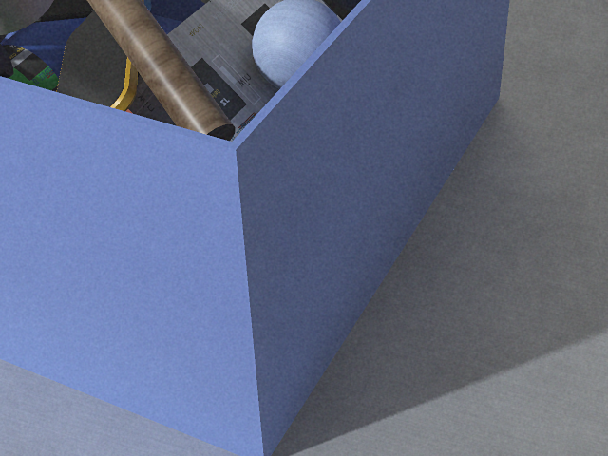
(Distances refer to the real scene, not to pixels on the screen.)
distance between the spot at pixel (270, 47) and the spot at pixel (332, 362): 19.3 centimetres
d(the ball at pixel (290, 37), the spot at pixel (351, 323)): 18.3 centimetres
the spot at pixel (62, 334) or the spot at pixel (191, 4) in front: the spot at pixel (62, 334)
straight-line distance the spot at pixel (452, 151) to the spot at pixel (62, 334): 31.9 centimetres
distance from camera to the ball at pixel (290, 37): 60.7 centimetres
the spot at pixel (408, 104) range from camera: 64.9 centimetres
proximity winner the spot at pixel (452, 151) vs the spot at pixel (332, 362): the spot at pixel (332, 362)
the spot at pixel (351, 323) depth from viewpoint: 66.6 centimetres
